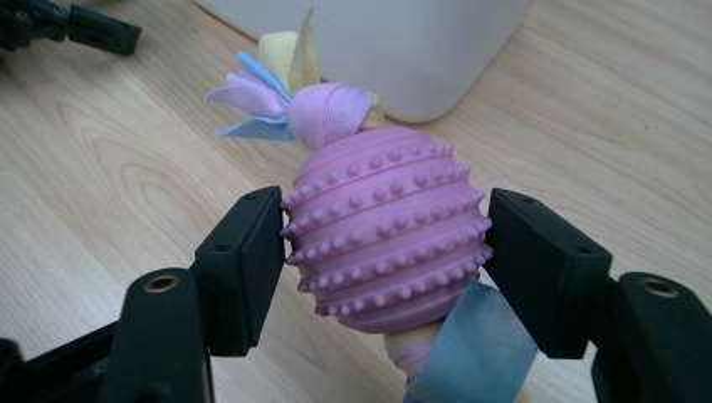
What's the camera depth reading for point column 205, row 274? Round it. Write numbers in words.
Seven centimetres
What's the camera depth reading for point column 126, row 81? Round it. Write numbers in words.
Twenty-six centimetres
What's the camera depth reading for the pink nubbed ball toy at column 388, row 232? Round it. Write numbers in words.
Eight centimetres
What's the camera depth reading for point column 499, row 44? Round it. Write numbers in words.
Twenty-three centimetres
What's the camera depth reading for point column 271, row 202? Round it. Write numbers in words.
Nine centimetres
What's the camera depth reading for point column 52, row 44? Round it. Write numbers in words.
Twenty-seven centimetres
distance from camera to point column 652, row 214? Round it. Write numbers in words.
Twenty-two centimetres
